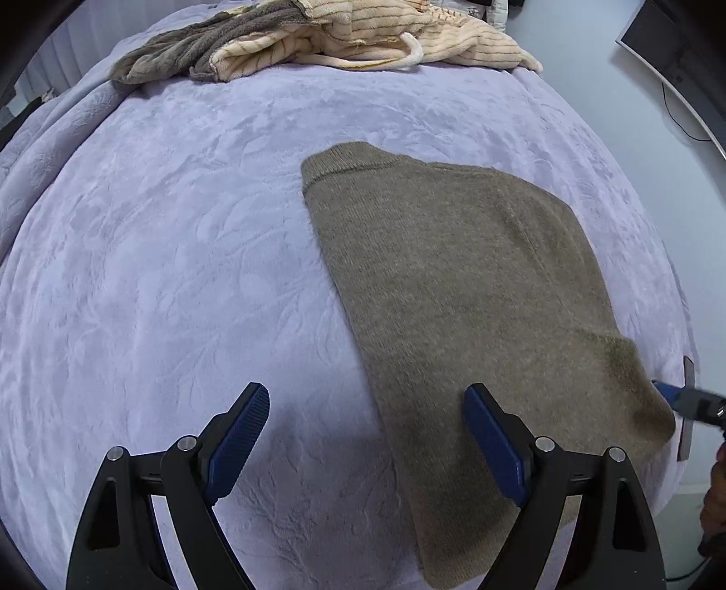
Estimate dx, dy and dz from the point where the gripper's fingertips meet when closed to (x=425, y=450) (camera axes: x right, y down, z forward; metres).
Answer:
(0.032, 0.040, 0.001)

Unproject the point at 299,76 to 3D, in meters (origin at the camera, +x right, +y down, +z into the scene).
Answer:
(-0.078, -0.279, 0.245)

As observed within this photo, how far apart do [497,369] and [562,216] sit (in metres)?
0.168

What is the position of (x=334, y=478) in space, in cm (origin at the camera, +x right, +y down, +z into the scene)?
(-1.7, 9.5, 13.6)

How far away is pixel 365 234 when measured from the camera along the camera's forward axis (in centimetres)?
17.4

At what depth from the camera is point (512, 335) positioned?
15.5 centimetres

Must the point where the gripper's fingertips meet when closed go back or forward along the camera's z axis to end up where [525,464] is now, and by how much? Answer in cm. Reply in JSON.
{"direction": "back", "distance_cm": 6.5}

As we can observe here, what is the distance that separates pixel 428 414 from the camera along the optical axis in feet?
0.450

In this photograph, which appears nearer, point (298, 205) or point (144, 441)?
point (144, 441)

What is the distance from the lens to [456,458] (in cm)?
12.7

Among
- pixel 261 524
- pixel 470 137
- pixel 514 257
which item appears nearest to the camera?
pixel 261 524

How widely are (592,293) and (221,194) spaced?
31.3 centimetres

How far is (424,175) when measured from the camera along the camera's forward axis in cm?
20.0

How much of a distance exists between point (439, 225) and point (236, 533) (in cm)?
23.8

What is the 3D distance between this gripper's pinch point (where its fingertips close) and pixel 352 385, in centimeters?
2.9

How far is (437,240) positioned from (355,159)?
0.309ft

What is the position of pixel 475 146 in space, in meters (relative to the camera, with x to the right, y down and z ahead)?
(0.115, -0.168, 0.238)

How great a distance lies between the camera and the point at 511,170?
0.236m

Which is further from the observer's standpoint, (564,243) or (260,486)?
(564,243)

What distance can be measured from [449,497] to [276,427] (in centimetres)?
10.3

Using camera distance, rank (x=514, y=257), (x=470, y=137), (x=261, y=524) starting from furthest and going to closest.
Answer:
(x=470, y=137) → (x=514, y=257) → (x=261, y=524)

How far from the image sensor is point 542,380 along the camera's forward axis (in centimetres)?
14.7

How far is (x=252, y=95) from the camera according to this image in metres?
0.220

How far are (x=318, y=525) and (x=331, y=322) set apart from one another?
124 mm

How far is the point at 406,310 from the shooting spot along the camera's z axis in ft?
0.513

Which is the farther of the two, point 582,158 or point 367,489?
point 582,158

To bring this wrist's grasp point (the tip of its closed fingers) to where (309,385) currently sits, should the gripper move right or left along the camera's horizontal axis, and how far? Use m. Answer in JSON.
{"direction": "left", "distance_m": 0.031}
